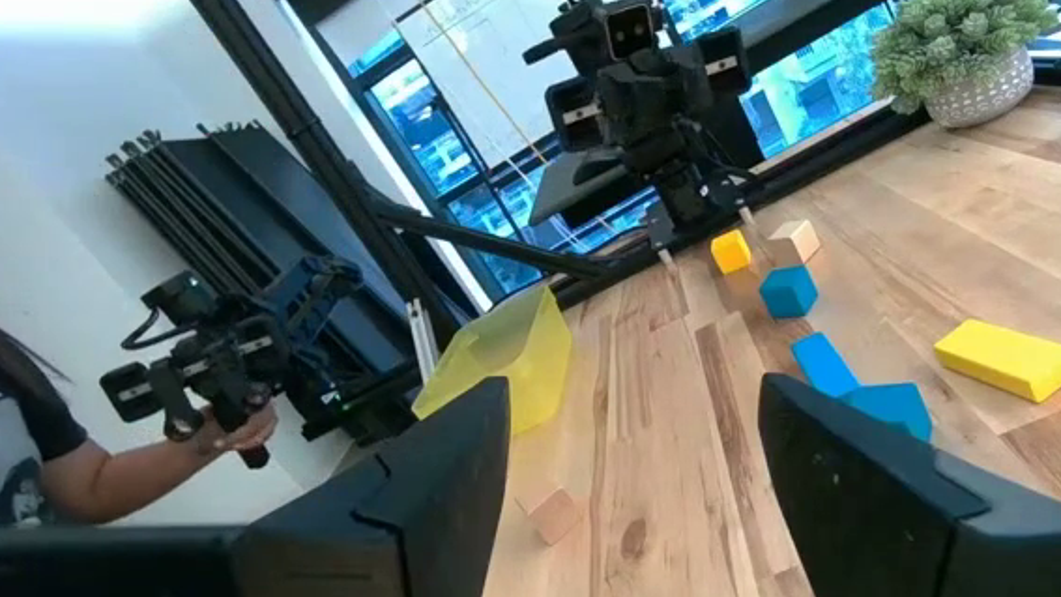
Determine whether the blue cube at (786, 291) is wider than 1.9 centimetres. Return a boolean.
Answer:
True
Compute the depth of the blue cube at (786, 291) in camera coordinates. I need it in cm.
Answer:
Approx. 46.9 centimetres
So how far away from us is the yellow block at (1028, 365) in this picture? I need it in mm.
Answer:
Approx. 298 millimetres
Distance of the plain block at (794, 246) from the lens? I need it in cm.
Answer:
Approx. 54.4 centimetres
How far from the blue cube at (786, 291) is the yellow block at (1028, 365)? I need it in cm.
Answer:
Approx. 18.7 centimetres
